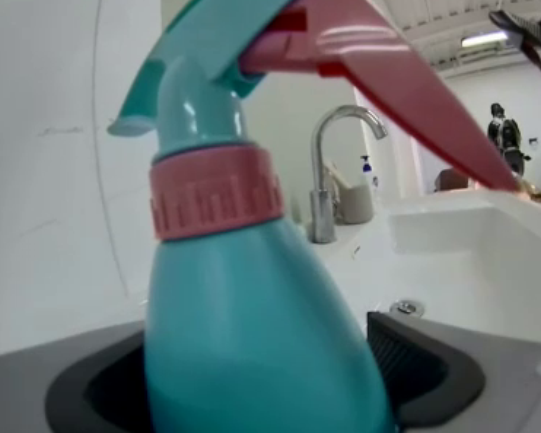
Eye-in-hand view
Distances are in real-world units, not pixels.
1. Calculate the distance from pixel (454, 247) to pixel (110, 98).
It comes to 81.7 centimeters.
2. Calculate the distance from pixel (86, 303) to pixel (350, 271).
It comes to 40.7 centimeters.
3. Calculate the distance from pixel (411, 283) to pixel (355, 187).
It comes to 27.2 centimeters.
